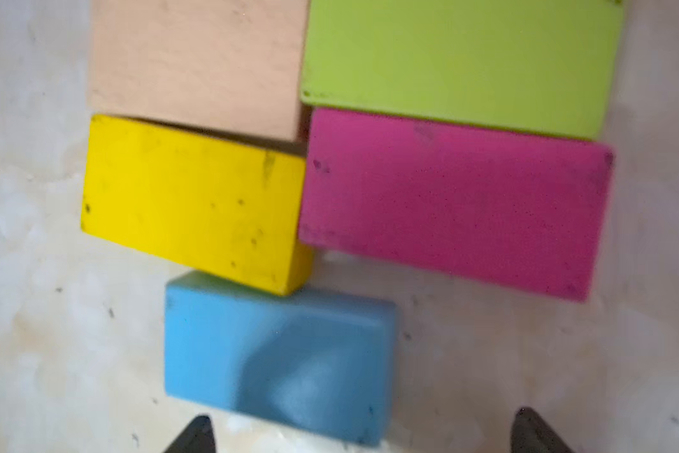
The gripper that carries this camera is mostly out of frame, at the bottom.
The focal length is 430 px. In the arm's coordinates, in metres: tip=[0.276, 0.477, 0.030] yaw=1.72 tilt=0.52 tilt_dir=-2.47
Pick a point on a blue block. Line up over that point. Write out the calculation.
Blue block: at (279, 355)
Where the gripper would land: (360, 440)
Error right in the image ≈ -0.021 m
Error up in the image ≈ 0.016 m
Image right, in the arm's axes = (cos(yaw), sin(yaw)) = (cos(1.72), sin(1.72)) = (-0.149, 0.989)
Image up, in the arm's axes = (-sin(yaw), cos(yaw)) = (-0.989, -0.149)
Move = error right × image right + error up × image up = -0.021 × (-0.149, 0.989) + 0.016 × (-0.989, -0.149) = (-0.013, -0.023) m
Goal = tip + move = (0.276, 0.477) + (-0.013, -0.023) = (0.263, 0.454) m
Length of the move = √((-0.013)² + (-0.023)²) = 0.026 m
Already lined up (within 0.02 m)? 0.026 ≥ 0.02, so no
